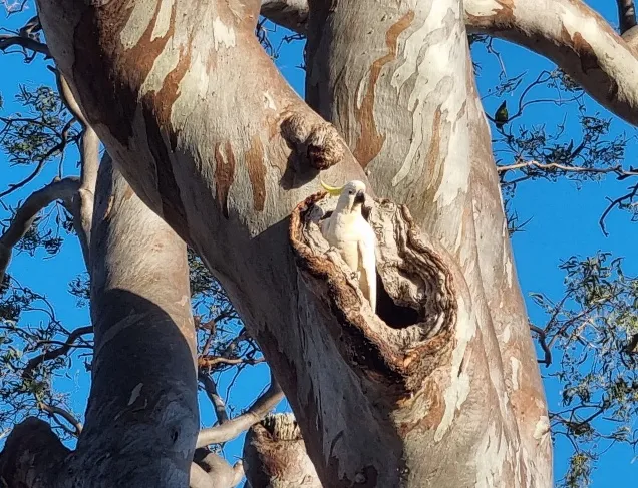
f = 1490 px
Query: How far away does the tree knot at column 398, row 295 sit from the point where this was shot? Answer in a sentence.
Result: The distance between the lens and the tree knot at column 398, row 295 is 4.87 m.
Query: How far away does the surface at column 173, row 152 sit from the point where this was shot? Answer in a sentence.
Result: The distance between the lens and the surface at column 173, row 152 is 5.52 m.
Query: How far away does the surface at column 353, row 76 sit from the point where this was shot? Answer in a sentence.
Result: The distance between the lens and the surface at column 353, row 76 is 6.13 m.
